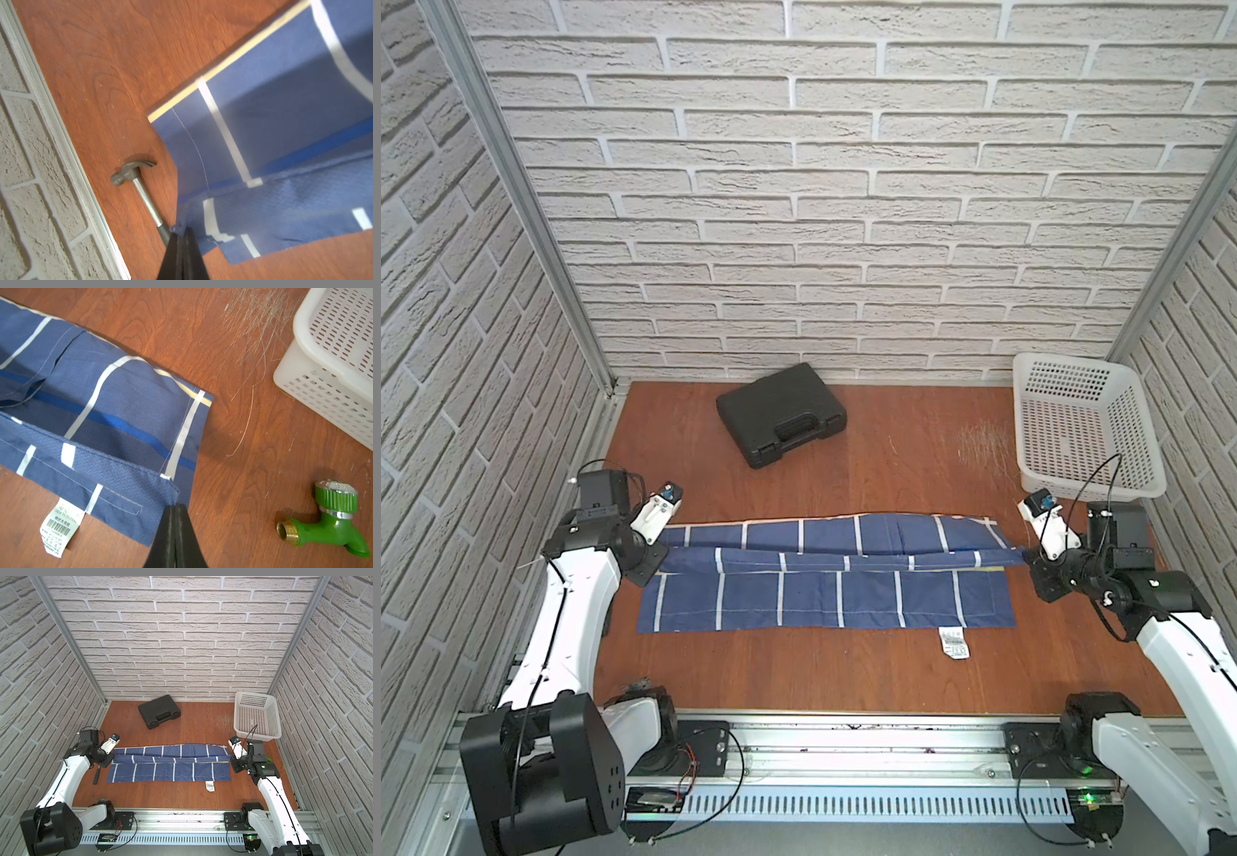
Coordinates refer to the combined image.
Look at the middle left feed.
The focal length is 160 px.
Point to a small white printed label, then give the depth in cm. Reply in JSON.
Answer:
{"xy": [59, 528], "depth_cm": 18.8}

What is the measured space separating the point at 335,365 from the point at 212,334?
0.566 feet

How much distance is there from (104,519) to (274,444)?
250mm

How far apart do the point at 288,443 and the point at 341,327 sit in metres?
0.228

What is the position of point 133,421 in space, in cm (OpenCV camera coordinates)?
(-6.9, -0.7, 19.8)

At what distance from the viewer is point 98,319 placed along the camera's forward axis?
24.9 cm

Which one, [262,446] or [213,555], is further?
[262,446]

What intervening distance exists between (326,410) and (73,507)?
35.9cm

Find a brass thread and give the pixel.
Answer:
(290,531)

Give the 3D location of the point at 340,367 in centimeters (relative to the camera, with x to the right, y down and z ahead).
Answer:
(14.0, -5.1, 15.1)

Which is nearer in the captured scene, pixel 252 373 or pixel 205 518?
pixel 205 518

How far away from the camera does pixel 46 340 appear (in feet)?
0.712

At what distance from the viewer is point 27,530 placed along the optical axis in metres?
0.186

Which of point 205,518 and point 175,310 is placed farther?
point 175,310

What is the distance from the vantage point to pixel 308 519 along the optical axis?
8.68 inches

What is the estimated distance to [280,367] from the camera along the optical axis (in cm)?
22.5

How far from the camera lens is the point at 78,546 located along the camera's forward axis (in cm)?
18.8

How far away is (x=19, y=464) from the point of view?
0.624 ft

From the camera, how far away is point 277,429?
24.1 cm

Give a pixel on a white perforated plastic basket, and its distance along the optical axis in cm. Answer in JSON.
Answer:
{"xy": [317, 401], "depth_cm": 22.2}
